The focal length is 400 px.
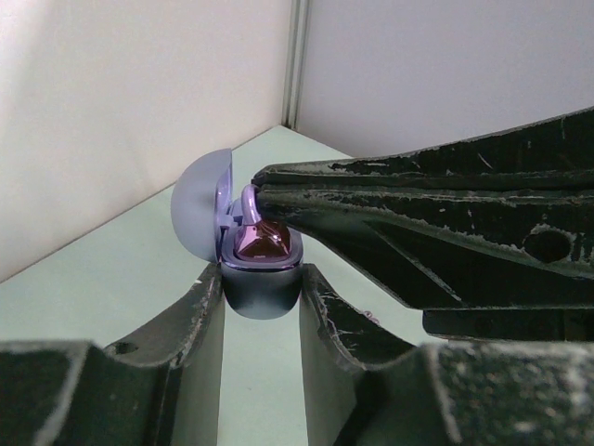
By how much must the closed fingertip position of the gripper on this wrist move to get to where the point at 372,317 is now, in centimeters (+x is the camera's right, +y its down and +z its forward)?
(11.3, 10.8, 40.0)

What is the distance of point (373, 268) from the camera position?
0.136m

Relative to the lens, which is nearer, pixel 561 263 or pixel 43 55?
pixel 561 263

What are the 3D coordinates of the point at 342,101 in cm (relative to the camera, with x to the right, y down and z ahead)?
(9.7, -26.0, 86.4)

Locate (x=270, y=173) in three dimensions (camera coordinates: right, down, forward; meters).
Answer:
(-0.009, -0.016, 0.126)

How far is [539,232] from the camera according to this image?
3.92 inches

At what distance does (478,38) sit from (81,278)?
28.23 inches

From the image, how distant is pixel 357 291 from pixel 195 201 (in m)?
0.475

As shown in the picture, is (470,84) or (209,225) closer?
(209,225)

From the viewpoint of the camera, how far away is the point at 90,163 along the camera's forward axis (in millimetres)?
568

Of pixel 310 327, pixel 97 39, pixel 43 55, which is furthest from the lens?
pixel 97 39

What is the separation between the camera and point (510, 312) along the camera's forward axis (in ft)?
0.423

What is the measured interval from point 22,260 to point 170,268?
0.686ft

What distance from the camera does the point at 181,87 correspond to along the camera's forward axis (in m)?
0.649

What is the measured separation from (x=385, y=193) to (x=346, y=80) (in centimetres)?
78.0

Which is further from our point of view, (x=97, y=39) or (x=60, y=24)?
(x=97, y=39)

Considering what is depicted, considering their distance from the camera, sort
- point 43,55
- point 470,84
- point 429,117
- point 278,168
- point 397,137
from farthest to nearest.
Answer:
point 397,137, point 429,117, point 470,84, point 43,55, point 278,168

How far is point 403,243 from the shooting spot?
0.408 ft

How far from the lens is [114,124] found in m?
0.574

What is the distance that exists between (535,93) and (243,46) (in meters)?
0.498

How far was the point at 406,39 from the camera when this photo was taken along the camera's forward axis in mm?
726

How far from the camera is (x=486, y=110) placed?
2.331 feet

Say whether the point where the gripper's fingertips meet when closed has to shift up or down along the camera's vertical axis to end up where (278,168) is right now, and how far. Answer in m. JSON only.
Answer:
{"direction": "up", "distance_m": 0.036}

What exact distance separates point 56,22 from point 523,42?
658mm

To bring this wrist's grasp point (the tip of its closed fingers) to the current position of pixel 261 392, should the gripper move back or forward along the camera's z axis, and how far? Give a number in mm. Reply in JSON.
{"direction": "back", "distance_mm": 39}

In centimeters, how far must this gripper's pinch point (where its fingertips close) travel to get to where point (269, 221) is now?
2.5

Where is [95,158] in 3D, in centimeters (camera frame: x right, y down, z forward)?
(-30.0, -9.6, 57.3)
